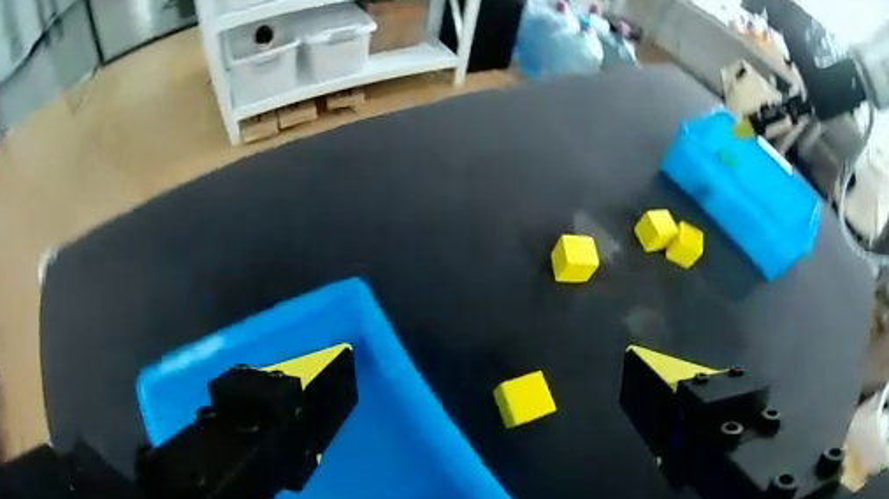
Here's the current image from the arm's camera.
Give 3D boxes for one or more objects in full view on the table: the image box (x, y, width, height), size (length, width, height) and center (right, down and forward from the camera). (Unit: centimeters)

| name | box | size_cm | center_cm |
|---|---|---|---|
| yellow cube | [494, 371, 63, 58] | [3.5, 3.1, 2.7] | [5.0, 10.6, 23.7] |
| yellow cube | [552, 234, 47, 49] | [3.4, 3.0, 2.9] | [11.0, 1.2, 30.5] |

